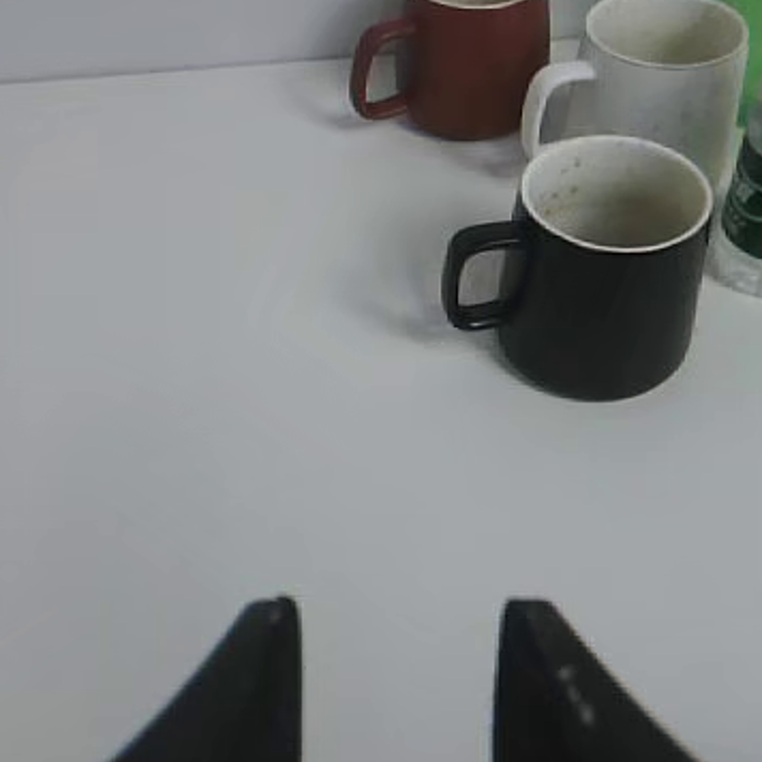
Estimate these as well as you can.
**Give the horizontal offset in the image from the fingertips to the cup at <589, 313>.**
3.4 inches to the right

**Where along the depth axis is the cup at <589, 313>, counting from the camera?**
17.4 inches

